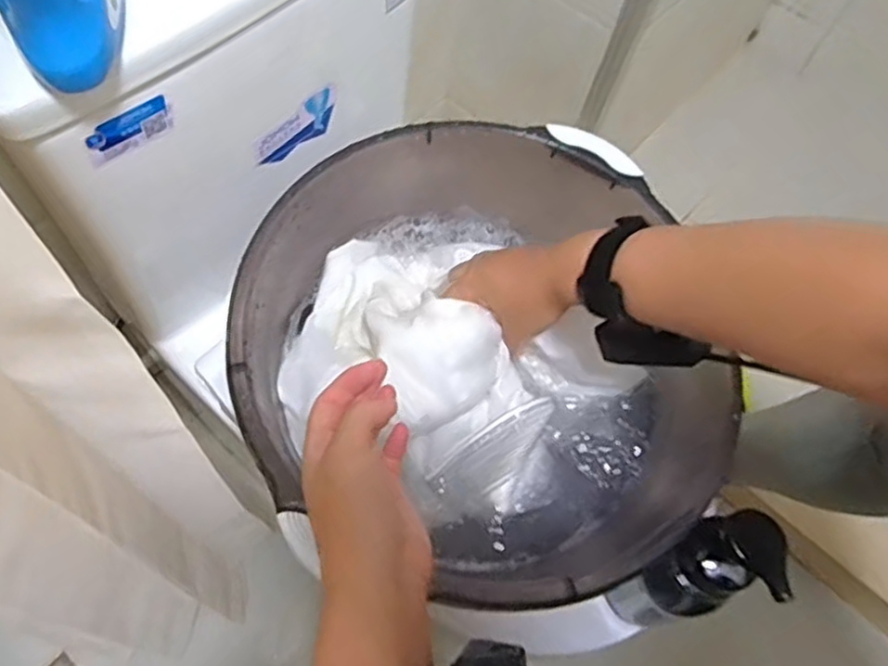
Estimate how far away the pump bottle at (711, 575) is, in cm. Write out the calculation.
Edge pixels: (605, 595), (787, 564)
Real size ≈ 12.6 cm
Size in pixels = √((787 − 605)² + (595 − 564)²) = 185 px
Focal length ≈ 710 px
Distance from the camera = focal length × real size ÷ size in pixels = 710 × 12.6 ÷ 185 = 48.4 cm
